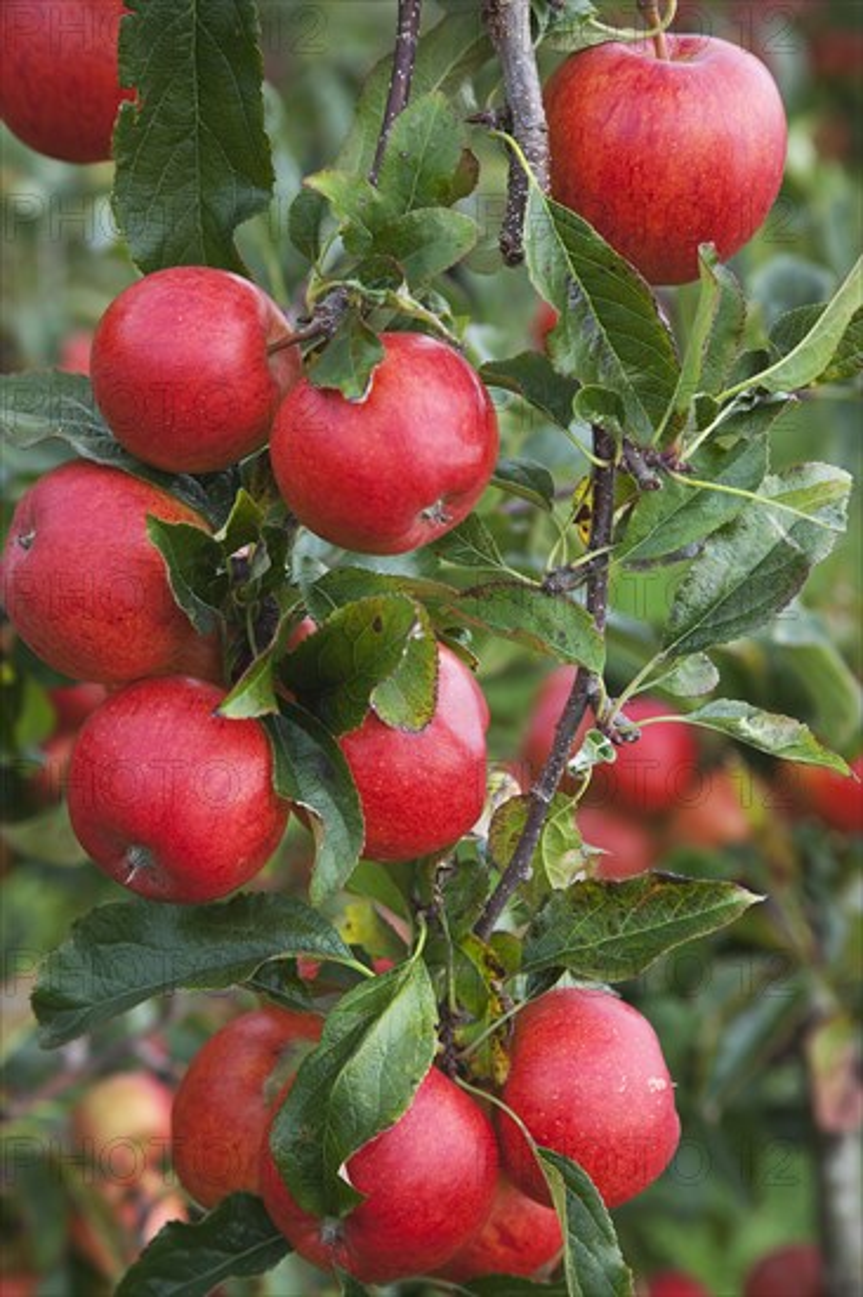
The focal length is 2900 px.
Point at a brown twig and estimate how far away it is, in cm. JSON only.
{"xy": [574, 701], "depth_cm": 84.4}
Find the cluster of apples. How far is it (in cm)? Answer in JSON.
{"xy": [442, 1142], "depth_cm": 83.4}
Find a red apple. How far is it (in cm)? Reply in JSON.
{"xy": [668, 149], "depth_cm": 85.7}
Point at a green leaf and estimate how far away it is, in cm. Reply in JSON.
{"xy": [168, 956], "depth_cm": 88.6}
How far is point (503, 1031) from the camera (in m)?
0.88
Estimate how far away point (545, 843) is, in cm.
86.6
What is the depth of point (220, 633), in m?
0.87
